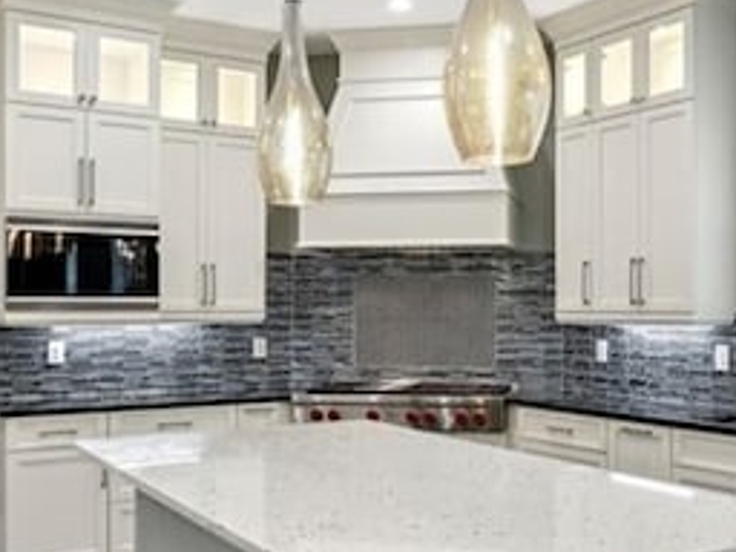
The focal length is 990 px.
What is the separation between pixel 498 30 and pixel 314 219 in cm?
338

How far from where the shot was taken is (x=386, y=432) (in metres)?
3.58

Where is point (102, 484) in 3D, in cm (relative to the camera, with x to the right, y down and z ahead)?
(-126, 100, 484)

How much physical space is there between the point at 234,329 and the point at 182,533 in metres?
2.63

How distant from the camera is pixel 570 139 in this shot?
4977 mm

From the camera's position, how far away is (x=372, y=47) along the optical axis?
5445 millimetres

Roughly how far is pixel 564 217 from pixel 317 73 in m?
1.78

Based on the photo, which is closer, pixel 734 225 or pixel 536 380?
pixel 734 225

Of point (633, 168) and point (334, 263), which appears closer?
point (633, 168)

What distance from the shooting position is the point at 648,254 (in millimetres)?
4488

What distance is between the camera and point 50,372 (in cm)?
520

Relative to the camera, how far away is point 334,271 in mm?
5878

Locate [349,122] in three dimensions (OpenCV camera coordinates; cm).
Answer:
(-9, -83, 547)

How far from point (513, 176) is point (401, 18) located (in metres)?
1.02

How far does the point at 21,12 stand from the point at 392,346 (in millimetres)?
2575

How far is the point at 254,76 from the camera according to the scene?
221 inches

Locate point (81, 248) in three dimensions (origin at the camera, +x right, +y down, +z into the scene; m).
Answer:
(-1.34, -0.12, 4.86)

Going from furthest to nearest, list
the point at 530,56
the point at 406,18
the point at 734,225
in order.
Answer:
the point at 406,18, the point at 734,225, the point at 530,56

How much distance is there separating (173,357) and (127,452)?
2.46m

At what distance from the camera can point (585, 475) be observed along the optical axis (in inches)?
104

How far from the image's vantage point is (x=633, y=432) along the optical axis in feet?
13.9

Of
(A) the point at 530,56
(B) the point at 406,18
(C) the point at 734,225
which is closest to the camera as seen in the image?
(A) the point at 530,56

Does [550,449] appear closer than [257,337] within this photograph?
Yes
